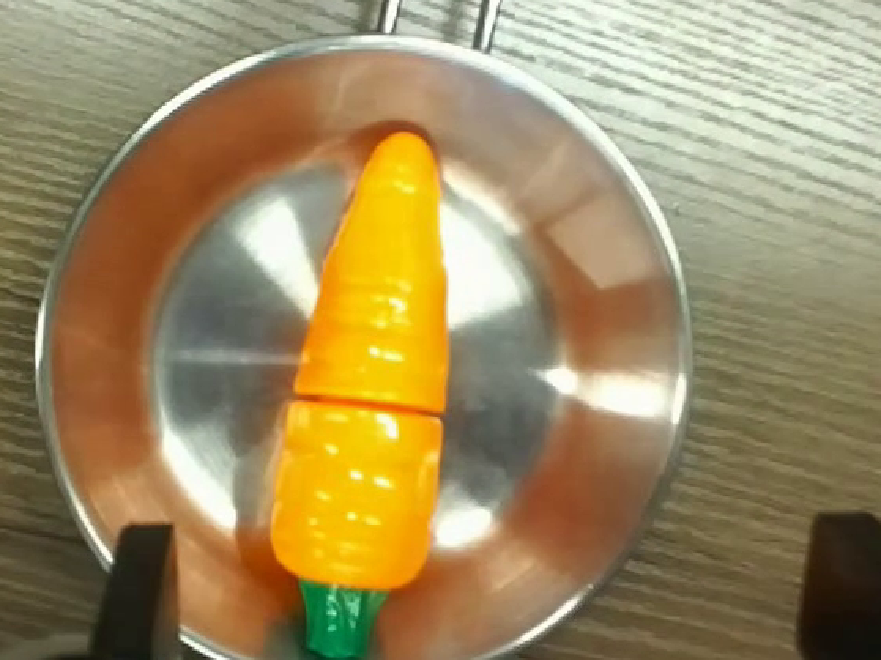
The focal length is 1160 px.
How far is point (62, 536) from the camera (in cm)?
27.5
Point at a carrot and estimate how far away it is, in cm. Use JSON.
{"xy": [361, 430], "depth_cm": 23.9}
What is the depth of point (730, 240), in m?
0.274
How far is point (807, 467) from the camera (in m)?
0.281
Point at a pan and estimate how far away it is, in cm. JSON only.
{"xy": [180, 292], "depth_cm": 26.4}
